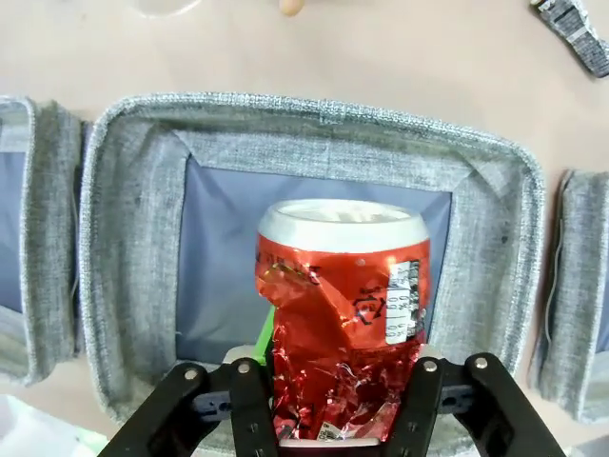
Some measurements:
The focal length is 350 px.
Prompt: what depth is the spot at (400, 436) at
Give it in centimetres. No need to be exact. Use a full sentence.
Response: The spot at (400, 436) has a depth from the camera of 7 cm.

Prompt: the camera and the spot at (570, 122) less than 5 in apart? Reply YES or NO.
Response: NO

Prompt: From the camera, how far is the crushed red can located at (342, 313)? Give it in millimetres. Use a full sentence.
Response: The estimated depth of the crushed red can located at (342, 313) from the camera is 100 mm.

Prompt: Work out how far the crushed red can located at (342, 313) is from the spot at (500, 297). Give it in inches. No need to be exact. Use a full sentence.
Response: The spot at (500, 297) lies at a distance from the crushed red can located at (342, 313) of about 7 in.

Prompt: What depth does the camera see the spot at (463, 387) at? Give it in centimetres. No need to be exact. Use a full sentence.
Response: Seen from the camera, the spot at (463, 387) lies at a depth of 10 cm.

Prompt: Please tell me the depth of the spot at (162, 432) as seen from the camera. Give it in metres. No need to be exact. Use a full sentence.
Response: The estimated depth of the spot at (162, 432) from the camera is 0.08 m.

